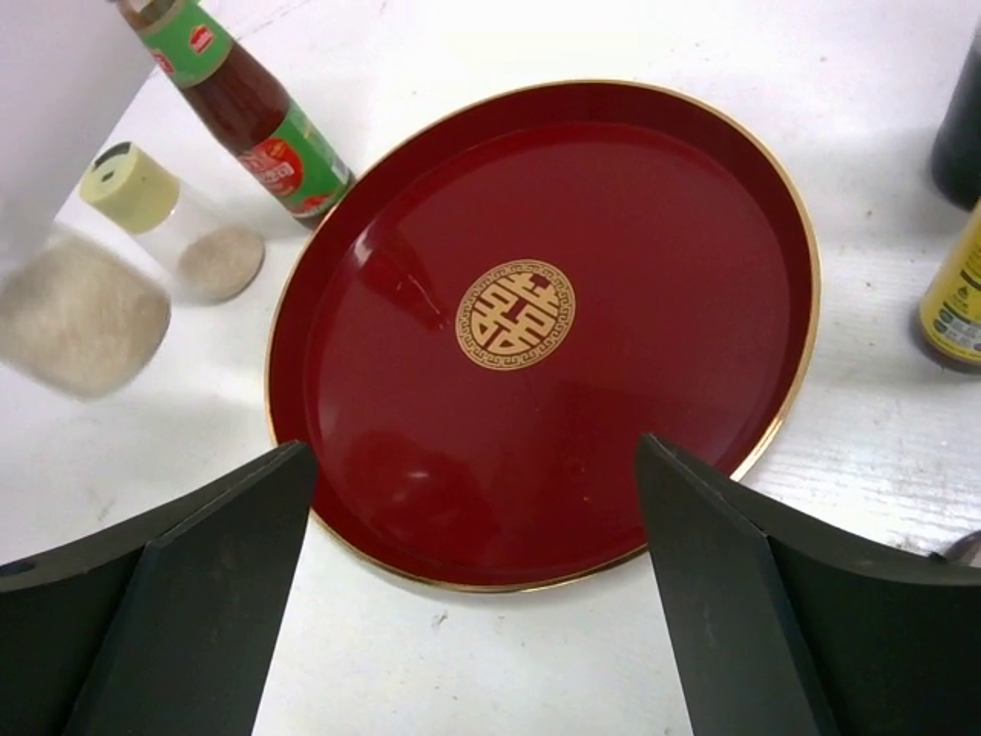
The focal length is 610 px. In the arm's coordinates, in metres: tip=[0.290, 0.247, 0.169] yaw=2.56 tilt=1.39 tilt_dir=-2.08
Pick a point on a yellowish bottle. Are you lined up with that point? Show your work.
Yellowish bottle: at (952, 299)
Spot straight below the gripper: (595, 556)
Error right in the picture: about 0.149 m
Error up in the picture: about 0.073 m
Picture right, in the arm's axes = (cos(yaw), sin(yaw)) = (cos(2.56), sin(2.56)) = (-0.836, 0.549)
Picture up, in the arm's axes = (-sin(yaw), cos(yaw)) = (-0.549, -0.836)
Move = error right * picture right + error up * picture up = 0.149 * (-0.836, 0.549) + 0.073 * (-0.549, -0.836) = (-0.165, 0.021) m
Target = tip + move = (0.290, 0.247) + (-0.165, 0.021) = (0.125, 0.268) m
Length of the move = sqrt((-0.165)^2 + 0.021^2) = 0.166 m
Lined up (within 0.02 m)? 0.166 >= 0.02, so no
